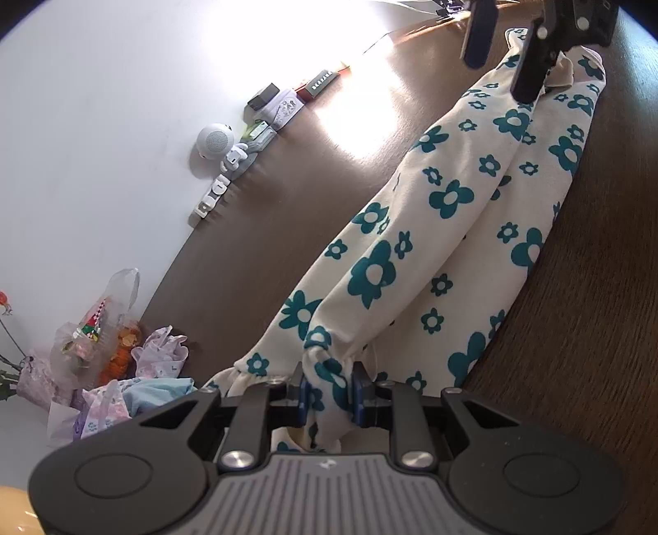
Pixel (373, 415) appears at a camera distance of 3.8 in.
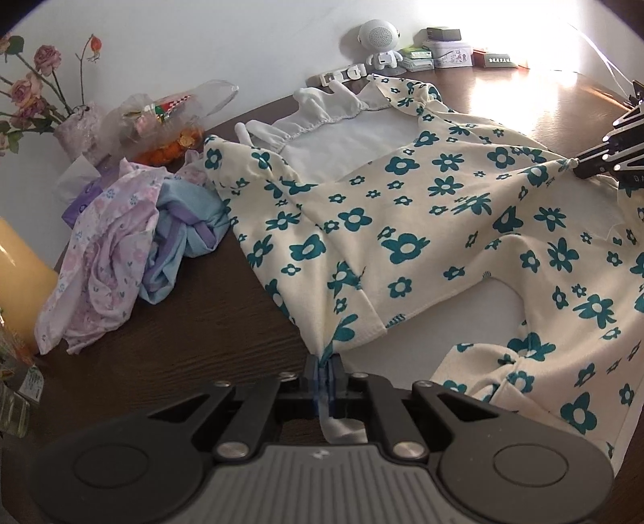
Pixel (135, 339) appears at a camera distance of 9.4 in.
